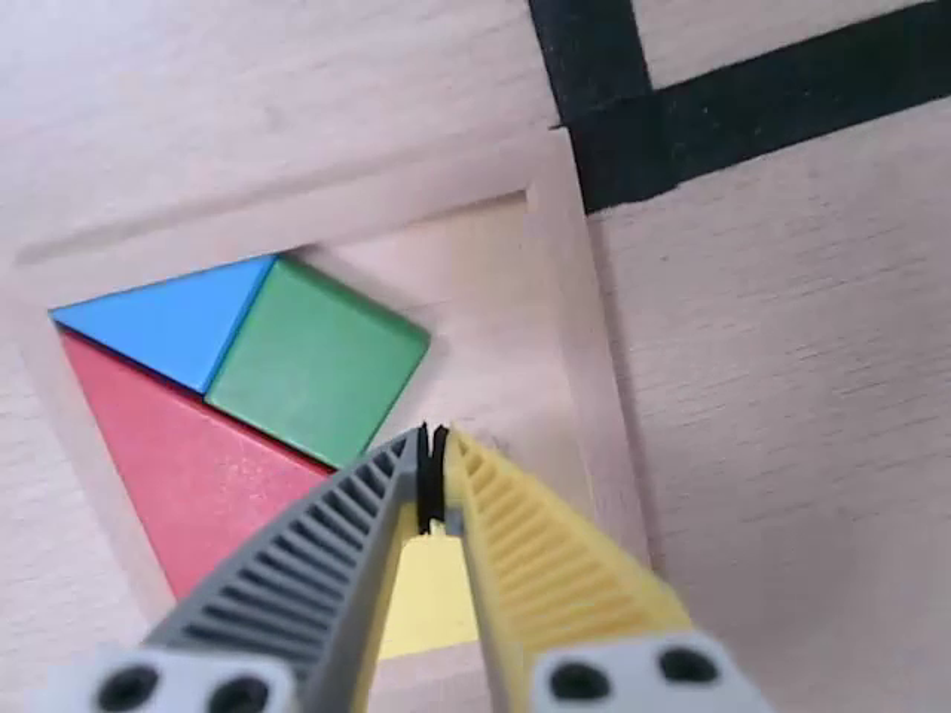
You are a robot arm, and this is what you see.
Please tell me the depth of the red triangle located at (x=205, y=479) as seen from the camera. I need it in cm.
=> In this image, the depth of the red triangle located at (x=205, y=479) is roughly 15.4 centimeters.
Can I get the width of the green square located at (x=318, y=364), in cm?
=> Measured across, the green square located at (x=318, y=364) comes to 3.6 centimeters.
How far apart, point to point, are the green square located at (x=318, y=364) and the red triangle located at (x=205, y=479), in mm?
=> A string stretched from the green square located at (x=318, y=364) to the red triangle located at (x=205, y=479) would measure 39 millimeters.
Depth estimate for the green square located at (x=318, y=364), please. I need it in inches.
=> The depth of the green square located at (x=318, y=364) is 5.8 inches.
